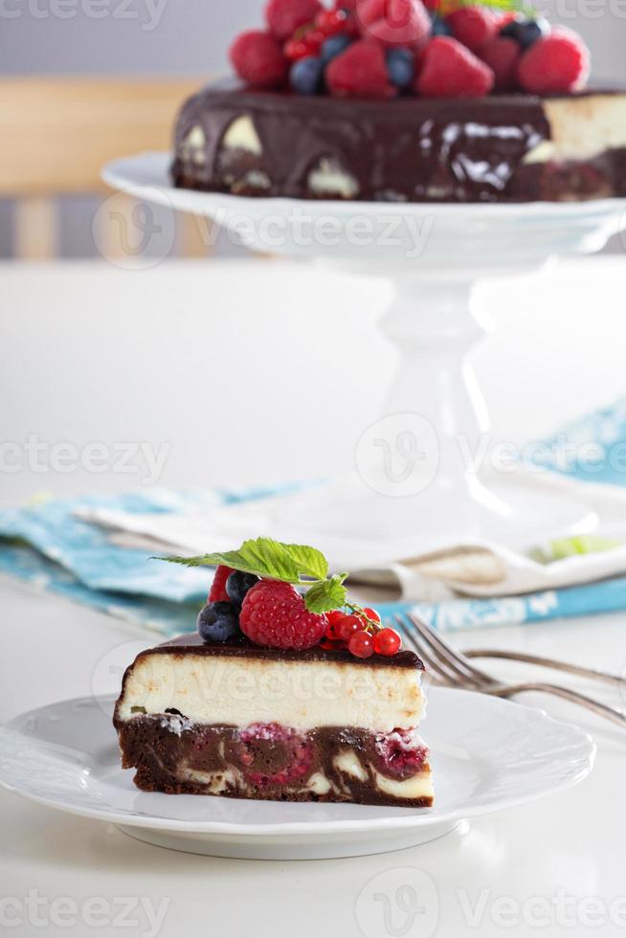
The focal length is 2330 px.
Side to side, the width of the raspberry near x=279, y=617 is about 2.2 centimetres.
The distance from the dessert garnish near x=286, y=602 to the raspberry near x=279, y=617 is 0.6 centimetres.
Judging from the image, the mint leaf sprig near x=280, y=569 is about 6.7 centimetres long.
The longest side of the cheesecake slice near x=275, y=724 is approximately 10.5 centimetres.
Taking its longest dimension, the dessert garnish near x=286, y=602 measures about 8.8 centimetres.
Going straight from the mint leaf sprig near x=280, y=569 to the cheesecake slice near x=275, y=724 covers 5.4 centimetres.
